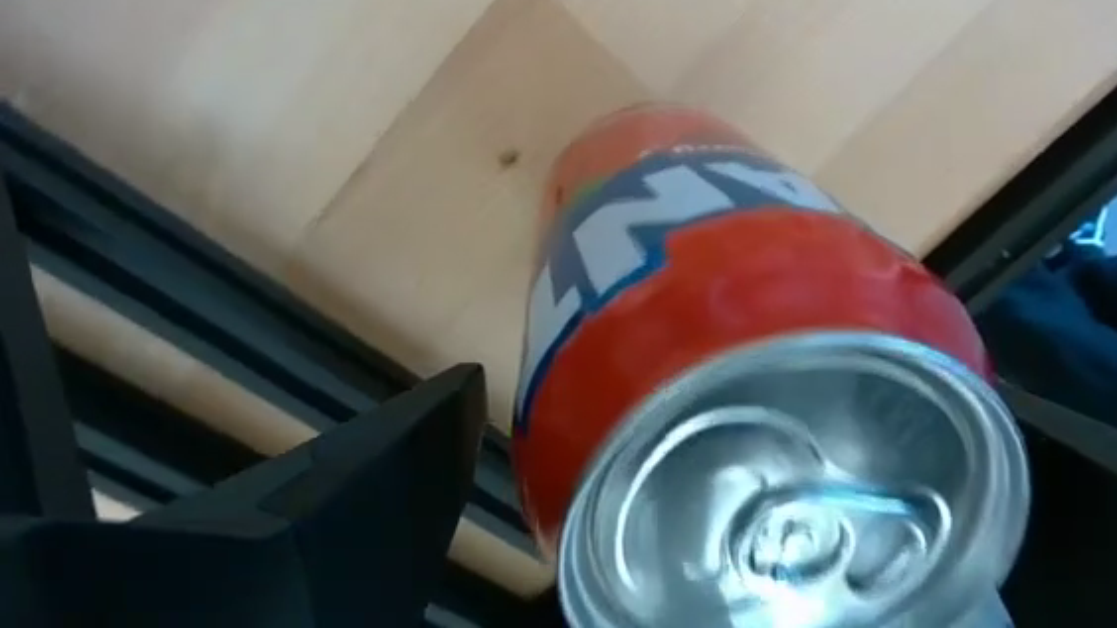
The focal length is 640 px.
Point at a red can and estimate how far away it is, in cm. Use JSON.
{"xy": [733, 371], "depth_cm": 6.2}
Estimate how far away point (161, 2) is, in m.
0.153
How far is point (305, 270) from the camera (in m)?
0.186
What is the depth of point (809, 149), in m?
0.184
